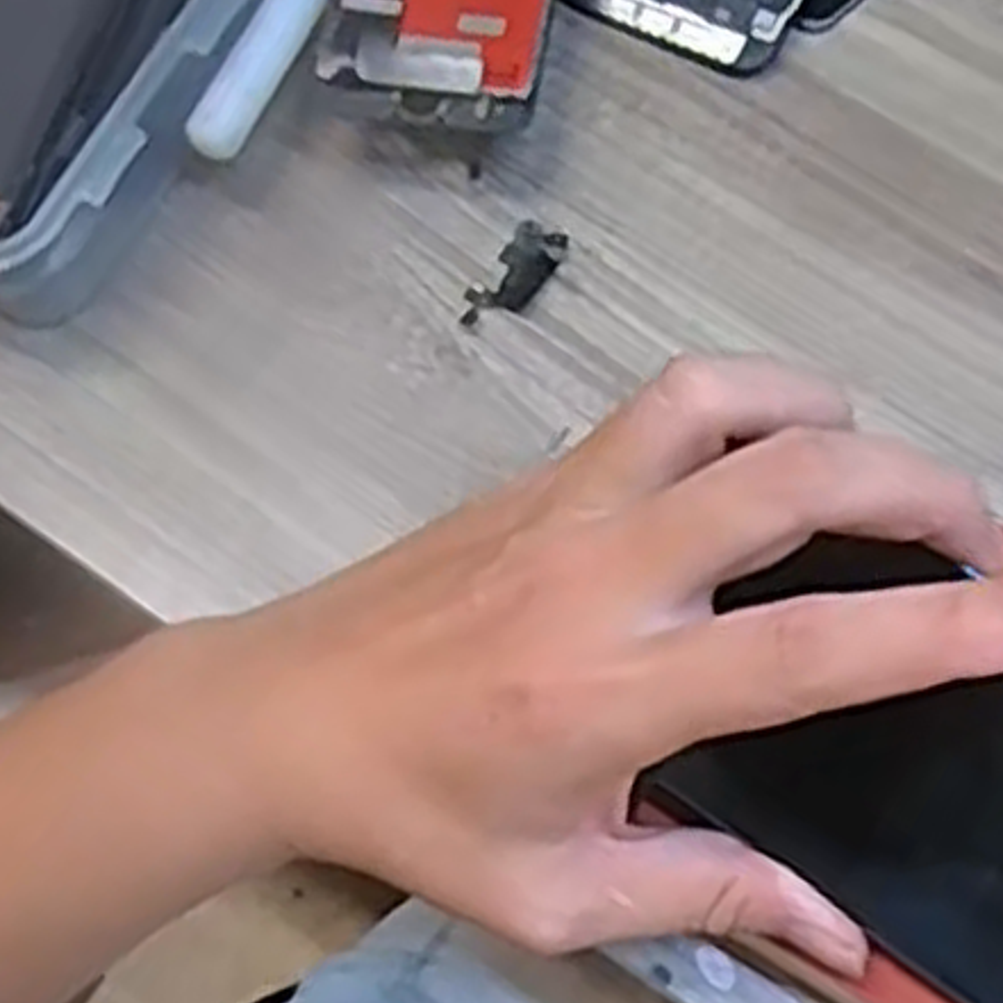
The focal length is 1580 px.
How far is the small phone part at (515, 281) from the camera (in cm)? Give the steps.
Edges: (547, 228), (468, 328)
Physical span ≈ 3.6 cm
Span in pixels = √((547 - 468)² + (328 - 228)²) = 127 px
Distance from the camera = focal length · physical span / span in pixels = 1580 · 3.6 / 127 = 44.8 cm
